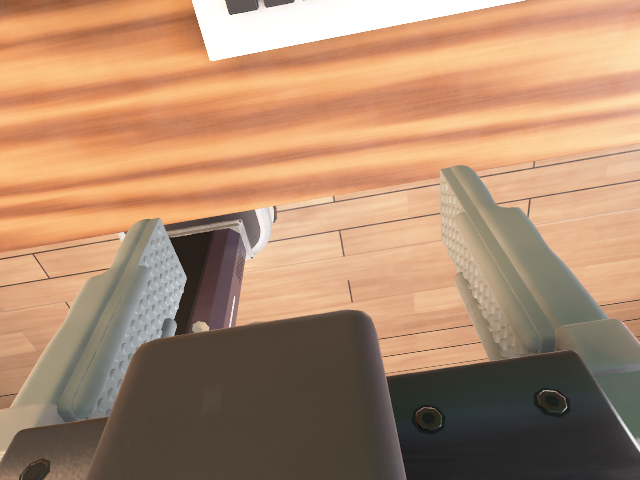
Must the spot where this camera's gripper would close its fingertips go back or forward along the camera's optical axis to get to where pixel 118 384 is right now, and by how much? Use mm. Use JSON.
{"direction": "back", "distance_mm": 47}

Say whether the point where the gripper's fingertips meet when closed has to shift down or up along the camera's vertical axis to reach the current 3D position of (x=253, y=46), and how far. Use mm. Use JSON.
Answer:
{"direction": "up", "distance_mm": 179}

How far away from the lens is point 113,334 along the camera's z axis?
109 millimetres

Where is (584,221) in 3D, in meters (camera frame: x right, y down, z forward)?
(0.887, -0.062, 1.500)

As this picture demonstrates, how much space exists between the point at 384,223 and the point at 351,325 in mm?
1433

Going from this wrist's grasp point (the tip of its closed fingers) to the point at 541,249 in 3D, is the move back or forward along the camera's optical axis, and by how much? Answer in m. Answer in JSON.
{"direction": "back", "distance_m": 0.052}

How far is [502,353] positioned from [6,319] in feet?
6.420

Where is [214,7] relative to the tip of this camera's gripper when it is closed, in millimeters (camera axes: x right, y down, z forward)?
(-90, -205, 246)

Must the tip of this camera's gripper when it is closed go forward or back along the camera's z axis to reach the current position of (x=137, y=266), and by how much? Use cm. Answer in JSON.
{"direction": "back", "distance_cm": 2.7}

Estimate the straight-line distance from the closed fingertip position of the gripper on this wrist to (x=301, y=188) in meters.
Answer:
0.381

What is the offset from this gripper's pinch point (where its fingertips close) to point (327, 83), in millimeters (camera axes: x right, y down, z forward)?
(13, -158, 307)

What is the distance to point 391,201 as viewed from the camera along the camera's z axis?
4.667ft

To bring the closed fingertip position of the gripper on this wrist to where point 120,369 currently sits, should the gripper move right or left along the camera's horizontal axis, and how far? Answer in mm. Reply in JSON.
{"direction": "left", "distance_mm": 45}

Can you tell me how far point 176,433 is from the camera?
4.6 cm

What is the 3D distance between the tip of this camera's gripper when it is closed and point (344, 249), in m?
1.369

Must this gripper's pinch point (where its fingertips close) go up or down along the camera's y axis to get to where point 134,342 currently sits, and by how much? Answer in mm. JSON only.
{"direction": "down", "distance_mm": 32}

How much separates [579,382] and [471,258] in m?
0.060

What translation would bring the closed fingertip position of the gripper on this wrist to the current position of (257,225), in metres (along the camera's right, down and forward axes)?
(-0.157, -0.033, 1.002)

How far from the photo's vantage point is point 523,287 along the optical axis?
0.098m

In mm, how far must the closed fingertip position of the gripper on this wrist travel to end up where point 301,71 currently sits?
343
